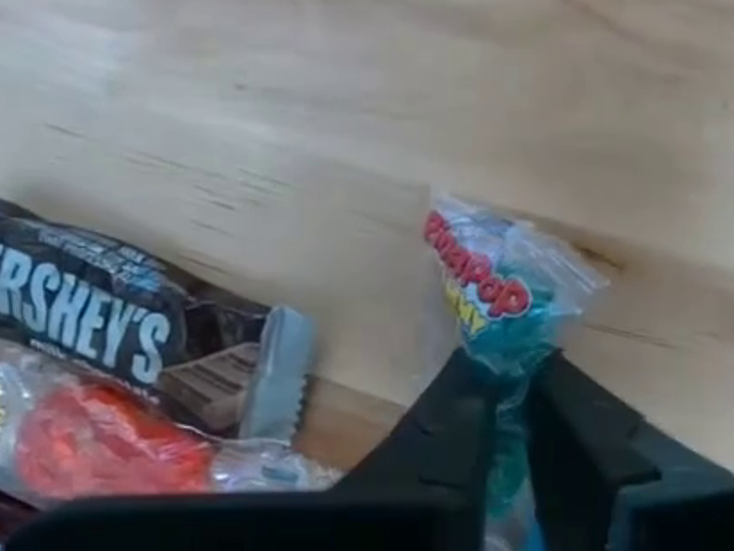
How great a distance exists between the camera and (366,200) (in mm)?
101

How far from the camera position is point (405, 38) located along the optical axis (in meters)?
0.093

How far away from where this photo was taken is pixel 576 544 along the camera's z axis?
0.068m

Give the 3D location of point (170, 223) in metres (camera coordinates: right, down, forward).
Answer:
(-0.036, -0.010, 0.115)

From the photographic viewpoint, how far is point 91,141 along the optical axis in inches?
4.60

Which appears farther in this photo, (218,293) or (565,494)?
(218,293)

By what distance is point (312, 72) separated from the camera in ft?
0.326

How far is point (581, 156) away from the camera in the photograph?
0.087 meters

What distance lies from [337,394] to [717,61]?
8.4cm

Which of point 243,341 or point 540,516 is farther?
point 243,341

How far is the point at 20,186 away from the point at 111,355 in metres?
0.040

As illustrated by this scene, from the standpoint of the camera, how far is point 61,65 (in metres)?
0.116

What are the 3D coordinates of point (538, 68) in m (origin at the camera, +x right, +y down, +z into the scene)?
(0.027, -0.032, 0.087)

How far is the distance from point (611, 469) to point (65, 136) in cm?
11.2

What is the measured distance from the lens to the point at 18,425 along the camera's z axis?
13.2 cm

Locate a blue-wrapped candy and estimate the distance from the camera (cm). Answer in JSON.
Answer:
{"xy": [497, 291], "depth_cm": 8.9}

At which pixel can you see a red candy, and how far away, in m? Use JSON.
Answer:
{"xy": [73, 434], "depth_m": 0.126}

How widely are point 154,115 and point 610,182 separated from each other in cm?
8.1

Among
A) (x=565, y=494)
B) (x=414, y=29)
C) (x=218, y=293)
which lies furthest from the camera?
(x=218, y=293)
